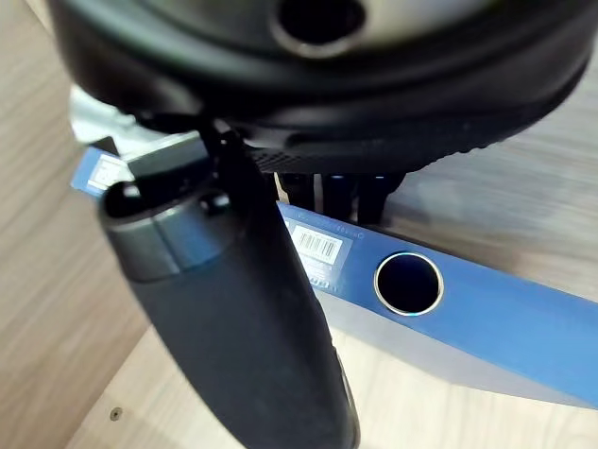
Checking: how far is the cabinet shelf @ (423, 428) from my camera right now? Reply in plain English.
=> The cabinet shelf @ (423, 428) appears at a camera distance of 23.9cm.
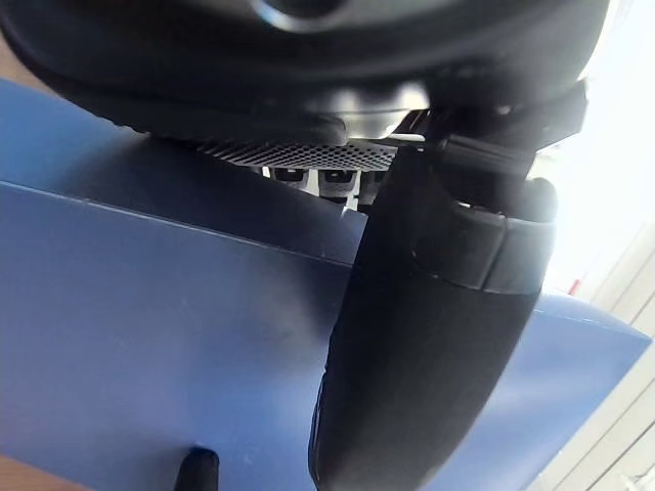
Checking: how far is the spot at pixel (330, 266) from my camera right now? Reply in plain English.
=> The spot at pixel (330, 266) appears at a camera distance of 8.1cm.
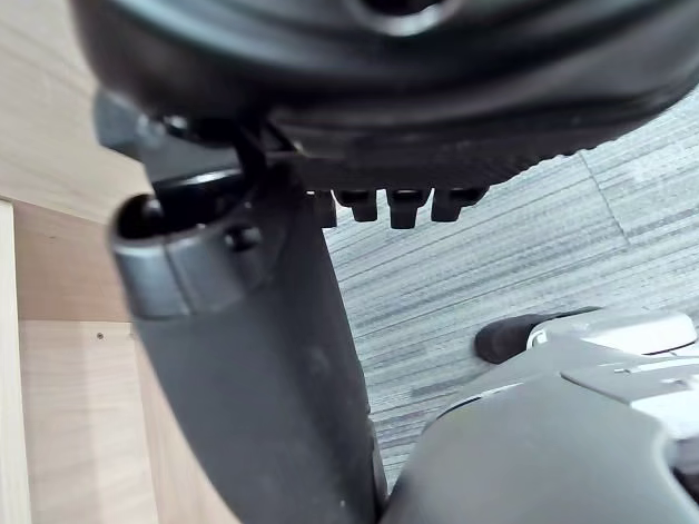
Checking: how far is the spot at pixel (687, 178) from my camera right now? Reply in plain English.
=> The spot at pixel (687, 178) appears at a camera distance of 48.8cm.
